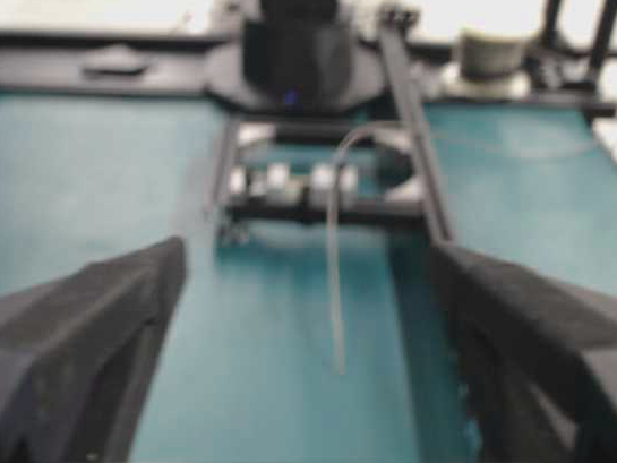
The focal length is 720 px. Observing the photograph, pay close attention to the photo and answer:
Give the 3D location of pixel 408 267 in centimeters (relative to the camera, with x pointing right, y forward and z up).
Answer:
(7.6, 55.4, -2.8)

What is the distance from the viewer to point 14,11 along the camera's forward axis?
285.0 cm

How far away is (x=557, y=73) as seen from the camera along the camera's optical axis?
84.6 centimetres

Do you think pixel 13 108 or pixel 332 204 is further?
pixel 13 108

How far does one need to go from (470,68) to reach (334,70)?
0.163 meters

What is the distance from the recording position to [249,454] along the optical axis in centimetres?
40.5

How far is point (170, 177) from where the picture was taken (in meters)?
0.643

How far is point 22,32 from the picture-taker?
886 mm

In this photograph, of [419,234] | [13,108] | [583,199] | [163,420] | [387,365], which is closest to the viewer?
[163,420]

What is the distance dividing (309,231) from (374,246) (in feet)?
0.177

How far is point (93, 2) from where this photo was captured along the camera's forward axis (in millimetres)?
2963

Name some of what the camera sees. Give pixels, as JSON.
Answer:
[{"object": "wire", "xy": [334, 286]}]

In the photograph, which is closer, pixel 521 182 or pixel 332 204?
pixel 332 204

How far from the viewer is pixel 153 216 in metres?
0.591

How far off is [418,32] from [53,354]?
0.937 metres

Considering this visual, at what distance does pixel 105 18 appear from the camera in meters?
2.809

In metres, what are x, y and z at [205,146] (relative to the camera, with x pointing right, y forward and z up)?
(-0.099, 0.692, 0.082)

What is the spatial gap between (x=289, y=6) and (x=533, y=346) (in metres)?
0.667
